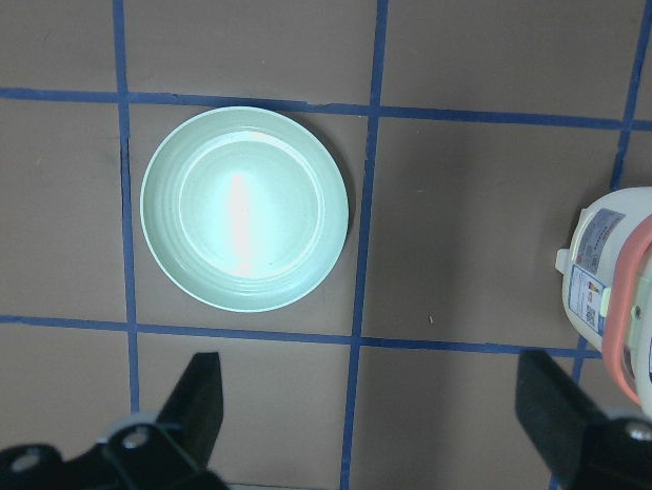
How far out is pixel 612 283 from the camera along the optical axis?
15.10 inches

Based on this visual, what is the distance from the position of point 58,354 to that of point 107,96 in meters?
0.28

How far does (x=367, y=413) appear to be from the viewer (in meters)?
0.53

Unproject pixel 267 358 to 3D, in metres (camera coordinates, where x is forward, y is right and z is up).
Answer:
(0.521, -0.063, -0.122)

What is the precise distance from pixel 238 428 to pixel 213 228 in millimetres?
223

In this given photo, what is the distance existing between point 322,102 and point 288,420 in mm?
337

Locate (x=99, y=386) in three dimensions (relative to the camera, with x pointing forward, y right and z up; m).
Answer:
(0.531, -0.246, -0.154)

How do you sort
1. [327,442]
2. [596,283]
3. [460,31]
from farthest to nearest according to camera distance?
[327,442], [460,31], [596,283]

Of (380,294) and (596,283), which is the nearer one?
(596,283)

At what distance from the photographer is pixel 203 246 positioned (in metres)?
0.50

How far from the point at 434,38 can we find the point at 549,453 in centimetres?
42.0

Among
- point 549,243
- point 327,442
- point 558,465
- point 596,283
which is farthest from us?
point 327,442

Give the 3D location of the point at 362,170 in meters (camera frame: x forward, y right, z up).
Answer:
(0.483, 0.036, 0.074)

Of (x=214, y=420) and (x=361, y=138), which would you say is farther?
(x=361, y=138)

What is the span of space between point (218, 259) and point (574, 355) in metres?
0.38

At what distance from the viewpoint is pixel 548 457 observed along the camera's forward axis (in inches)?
4.93

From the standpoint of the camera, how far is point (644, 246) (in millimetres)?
347

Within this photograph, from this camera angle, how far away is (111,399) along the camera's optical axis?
534 mm

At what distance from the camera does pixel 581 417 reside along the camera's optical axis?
0.362ft

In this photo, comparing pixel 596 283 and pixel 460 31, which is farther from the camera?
pixel 460 31

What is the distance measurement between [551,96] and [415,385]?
32.1 cm

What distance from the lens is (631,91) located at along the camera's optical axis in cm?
46.6

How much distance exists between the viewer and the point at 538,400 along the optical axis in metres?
0.13
